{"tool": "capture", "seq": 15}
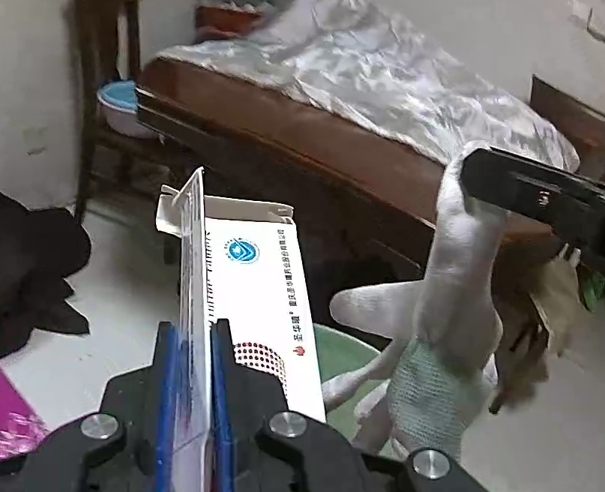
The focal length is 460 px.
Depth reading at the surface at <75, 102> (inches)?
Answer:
About 59.6 in
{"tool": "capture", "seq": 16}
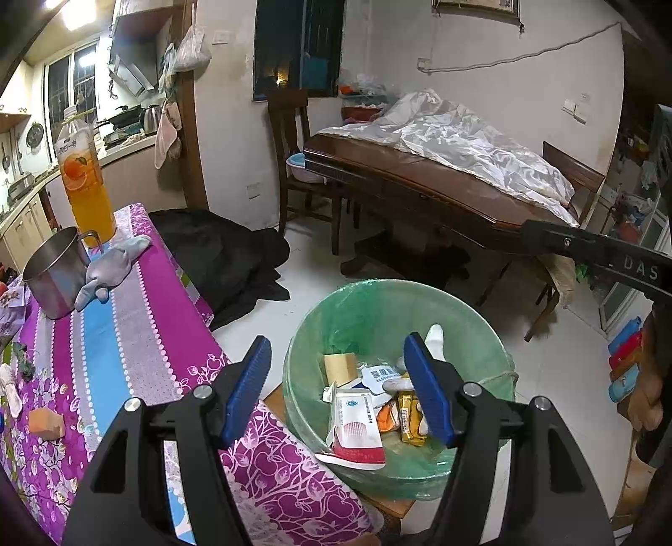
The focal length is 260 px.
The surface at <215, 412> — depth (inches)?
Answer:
About 2.6 in
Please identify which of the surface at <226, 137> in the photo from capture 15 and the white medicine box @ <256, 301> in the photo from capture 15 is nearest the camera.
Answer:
The white medicine box @ <256, 301> in the photo from capture 15
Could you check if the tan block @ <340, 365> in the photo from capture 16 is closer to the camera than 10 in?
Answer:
No
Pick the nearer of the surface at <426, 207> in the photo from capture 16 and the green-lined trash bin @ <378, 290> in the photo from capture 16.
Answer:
The green-lined trash bin @ <378, 290> in the photo from capture 16
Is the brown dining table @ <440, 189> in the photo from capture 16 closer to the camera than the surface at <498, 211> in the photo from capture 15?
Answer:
No
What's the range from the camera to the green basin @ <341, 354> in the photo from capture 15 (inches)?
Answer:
About 16.6 in
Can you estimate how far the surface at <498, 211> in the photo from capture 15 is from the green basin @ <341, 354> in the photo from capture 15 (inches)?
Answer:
About 10.8 in
